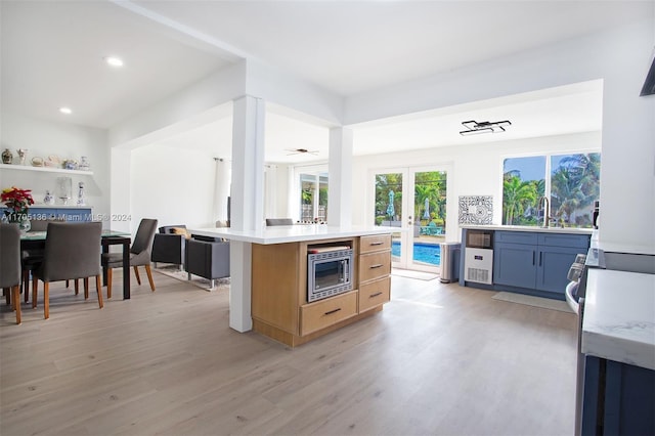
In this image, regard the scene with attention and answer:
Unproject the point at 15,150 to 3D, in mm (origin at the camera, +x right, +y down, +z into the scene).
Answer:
(-4671, -1005, 4898)

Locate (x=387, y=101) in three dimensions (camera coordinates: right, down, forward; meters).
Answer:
(0.64, -1.24, 3.49)

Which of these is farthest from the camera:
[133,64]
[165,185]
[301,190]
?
[301,190]

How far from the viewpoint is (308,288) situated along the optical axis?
260cm

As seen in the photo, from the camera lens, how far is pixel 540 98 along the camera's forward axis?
2797 mm

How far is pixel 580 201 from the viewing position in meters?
4.95

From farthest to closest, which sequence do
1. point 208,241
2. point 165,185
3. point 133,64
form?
point 165,185 → point 208,241 → point 133,64

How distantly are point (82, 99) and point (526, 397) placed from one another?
17.8 ft

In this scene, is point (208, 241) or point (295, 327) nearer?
point (295, 327)

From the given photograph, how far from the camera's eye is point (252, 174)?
2.90 metres

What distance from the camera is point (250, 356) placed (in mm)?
2371

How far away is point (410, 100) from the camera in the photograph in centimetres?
330

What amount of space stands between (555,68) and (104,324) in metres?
4.36

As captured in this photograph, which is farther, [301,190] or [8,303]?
[301,190]

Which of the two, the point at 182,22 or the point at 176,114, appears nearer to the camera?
the point at 182,22

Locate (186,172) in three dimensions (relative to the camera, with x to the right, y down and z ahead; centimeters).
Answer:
(-302, -98, 701)

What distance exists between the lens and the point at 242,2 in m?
2.12

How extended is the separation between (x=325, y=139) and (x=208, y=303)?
342 centimetres

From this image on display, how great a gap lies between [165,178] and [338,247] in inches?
201

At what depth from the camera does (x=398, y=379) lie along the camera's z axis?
6.86 ft

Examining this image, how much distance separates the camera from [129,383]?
6.53 ft

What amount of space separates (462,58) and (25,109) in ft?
18.7

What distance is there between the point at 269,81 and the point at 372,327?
2.47 metres
